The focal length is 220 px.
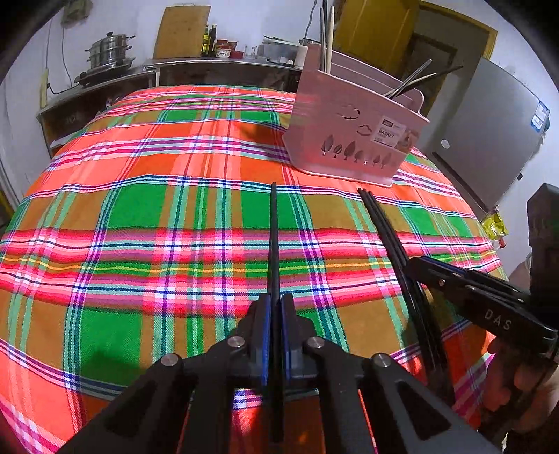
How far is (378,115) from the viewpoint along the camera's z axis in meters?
0.17

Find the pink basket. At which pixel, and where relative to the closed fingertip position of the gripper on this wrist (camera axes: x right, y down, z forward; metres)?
(353, 136), offset (0.079, -0.147, 0.064)

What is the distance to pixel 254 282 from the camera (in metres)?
0.13

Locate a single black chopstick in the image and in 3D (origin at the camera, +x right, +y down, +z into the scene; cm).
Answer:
(273, 240), at (-0.3, -0.2, 15.6)

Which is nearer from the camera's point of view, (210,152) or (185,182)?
(185,182)

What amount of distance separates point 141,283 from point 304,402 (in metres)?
0.12

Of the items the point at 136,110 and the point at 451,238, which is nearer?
the point at 451,238

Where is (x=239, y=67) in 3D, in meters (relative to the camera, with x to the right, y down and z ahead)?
(-0.273, -1.274, 1.138)

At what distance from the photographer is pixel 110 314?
0.307ft

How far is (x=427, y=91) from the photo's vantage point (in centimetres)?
227.0

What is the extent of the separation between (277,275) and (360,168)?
0.17 metres

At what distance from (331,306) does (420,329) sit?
8.3 centimetres

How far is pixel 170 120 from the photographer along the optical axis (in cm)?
23.3

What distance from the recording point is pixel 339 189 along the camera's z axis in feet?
0.71

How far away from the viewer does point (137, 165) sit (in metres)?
0.17

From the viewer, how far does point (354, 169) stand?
231 millimetres

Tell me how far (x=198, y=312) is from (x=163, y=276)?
0.03 metres

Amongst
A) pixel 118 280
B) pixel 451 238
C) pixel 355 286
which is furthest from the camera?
pixel 451 238

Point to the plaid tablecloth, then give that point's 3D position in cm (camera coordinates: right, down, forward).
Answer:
(140, 216), at (-10.4, -2.1, 13.9)

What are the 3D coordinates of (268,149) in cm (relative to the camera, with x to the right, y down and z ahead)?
(-1.0, -11.1, 23.4)
